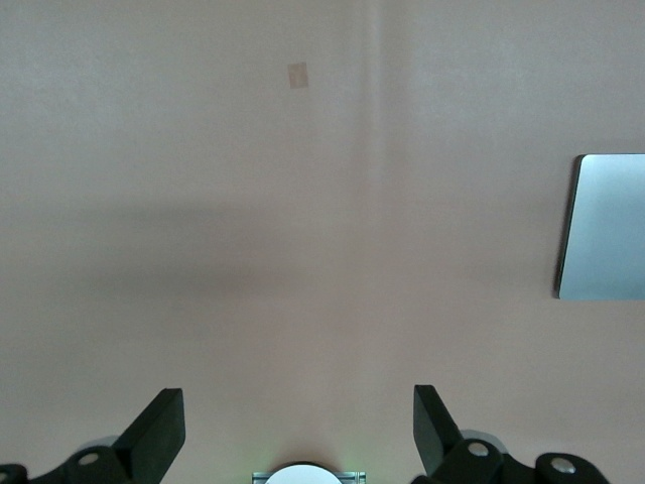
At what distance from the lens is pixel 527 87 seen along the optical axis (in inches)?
19.74

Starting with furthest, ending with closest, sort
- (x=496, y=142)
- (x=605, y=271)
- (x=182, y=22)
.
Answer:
(x=605, y=271) > (x=496, y=142) > (x=182, y=22)

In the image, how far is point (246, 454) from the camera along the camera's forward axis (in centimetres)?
66.1

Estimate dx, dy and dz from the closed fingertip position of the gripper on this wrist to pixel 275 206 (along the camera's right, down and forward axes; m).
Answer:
(-0.059, -0.118, 0.380)

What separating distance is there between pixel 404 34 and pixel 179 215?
1.250 feet

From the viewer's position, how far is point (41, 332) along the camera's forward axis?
59.9cm

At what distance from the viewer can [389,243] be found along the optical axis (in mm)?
559

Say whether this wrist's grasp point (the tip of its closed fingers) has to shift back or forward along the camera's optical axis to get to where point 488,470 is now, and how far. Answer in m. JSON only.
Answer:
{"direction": "back", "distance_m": 0.069}

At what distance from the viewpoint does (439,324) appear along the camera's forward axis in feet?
1.95

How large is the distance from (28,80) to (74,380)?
0.45 m

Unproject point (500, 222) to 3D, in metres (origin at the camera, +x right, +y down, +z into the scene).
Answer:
(0.247, -0.034, 0.550)

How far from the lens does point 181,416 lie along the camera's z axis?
5.86 inches

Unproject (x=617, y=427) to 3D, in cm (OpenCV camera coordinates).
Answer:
(48.5, 30.0, 64.4)

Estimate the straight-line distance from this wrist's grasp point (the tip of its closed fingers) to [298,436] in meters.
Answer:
0.55

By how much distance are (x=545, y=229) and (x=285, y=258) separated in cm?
37.4

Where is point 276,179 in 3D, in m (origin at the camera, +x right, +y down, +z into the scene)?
(-0.067, -0.091, 0.535)

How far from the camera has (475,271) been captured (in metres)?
0.57

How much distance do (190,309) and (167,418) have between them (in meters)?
0.48

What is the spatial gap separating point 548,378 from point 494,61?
0.49 meters

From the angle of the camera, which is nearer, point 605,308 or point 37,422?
point 605,308

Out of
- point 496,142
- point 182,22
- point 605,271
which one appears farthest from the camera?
point 605,271

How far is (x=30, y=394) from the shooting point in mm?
630

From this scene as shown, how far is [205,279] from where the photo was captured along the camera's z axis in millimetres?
575

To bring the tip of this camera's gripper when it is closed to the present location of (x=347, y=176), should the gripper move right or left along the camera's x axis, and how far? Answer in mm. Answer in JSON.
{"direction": "right", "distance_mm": 40}

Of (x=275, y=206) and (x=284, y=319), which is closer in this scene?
(x=275, y=206)

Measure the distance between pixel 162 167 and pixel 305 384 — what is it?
391 mm
